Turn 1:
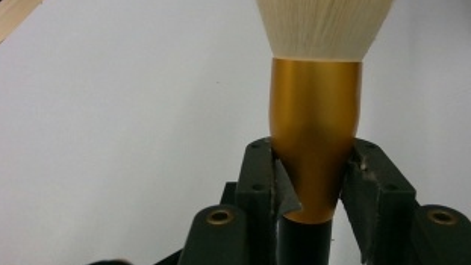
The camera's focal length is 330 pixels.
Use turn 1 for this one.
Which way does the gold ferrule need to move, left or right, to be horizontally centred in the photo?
Left.
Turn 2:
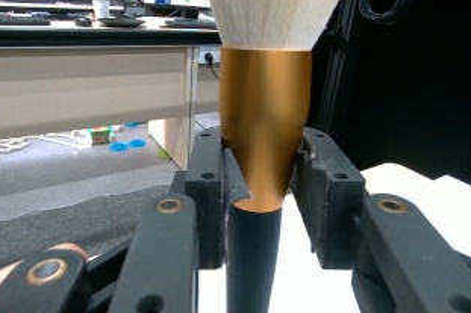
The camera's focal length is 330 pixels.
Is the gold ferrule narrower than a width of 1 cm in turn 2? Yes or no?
No.
